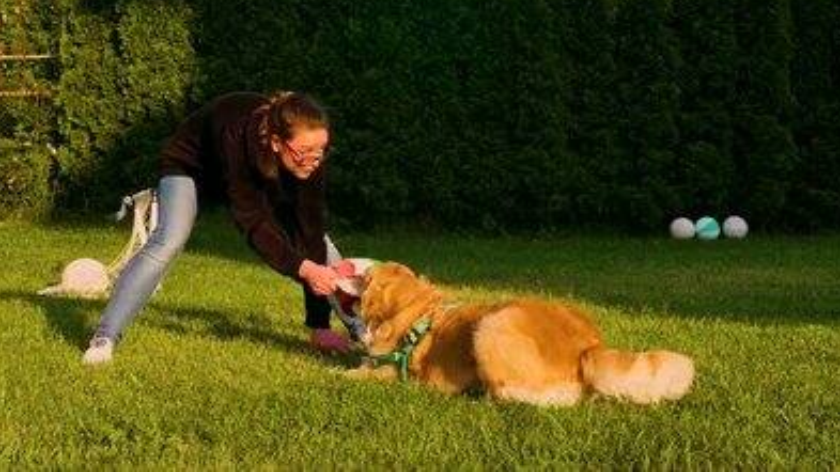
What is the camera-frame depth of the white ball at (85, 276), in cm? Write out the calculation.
Edges: (60, 278), (110, 278)
Actual size across the view ≈ 35.5 cm
Apparent size = 110 − 60 = 50 px
Focal length ≈ 1360 px
Distance = focal length × actual size ÷ apparent size = 1360 × 35.5 ÷ 50 = 965.6 cm
